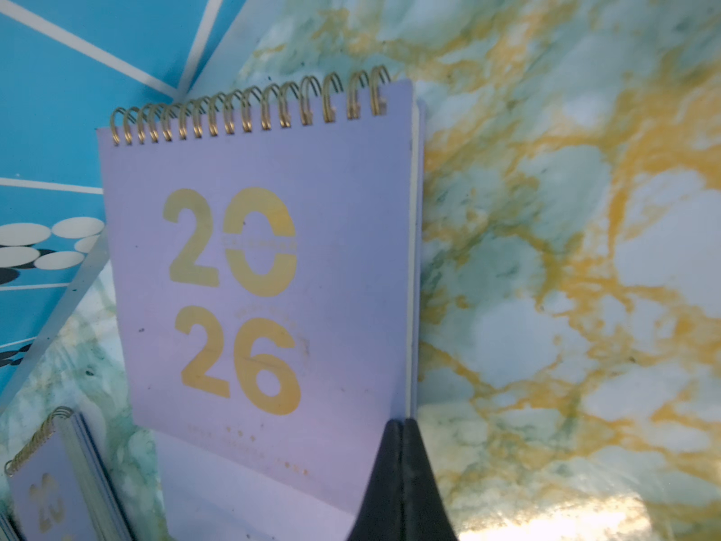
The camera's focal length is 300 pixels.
1. How much distance separates the camera from the point at [220, 332] (millimeters)? Just the number.
124
2. farther from camera: the point at [109, 294] or the point at [235, 207]?
point at [109, 294]
3. What's the range from the camera to the point at [312, 289] (millimeters)? Just the number.
99
4. Say the depth of the point at [428, 252]. Use millimeters. Just the number.
93
5. What is the distance between the point at [428, 252] and the point at [312, 289], measured point to point (millimeters)? Just the number.
38
6. 150 millimeters — is the point at [570, 381] closer than that to the camera?
yep
